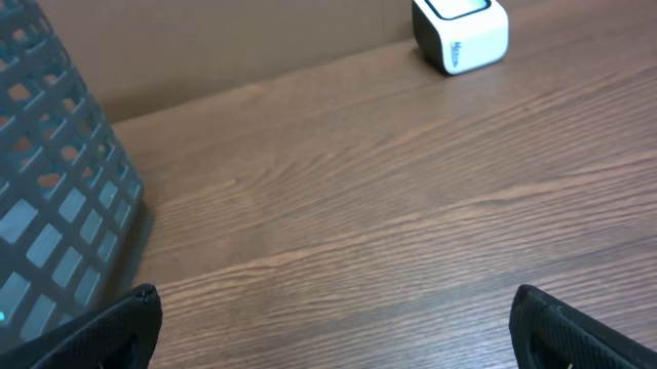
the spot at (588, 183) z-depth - 26.7cm.
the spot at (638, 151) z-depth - 28.1cm.
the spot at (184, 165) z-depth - 42.7cm.
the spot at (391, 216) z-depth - 28.8cm.
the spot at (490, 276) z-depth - 23.0cm.
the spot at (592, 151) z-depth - 29.2cm.
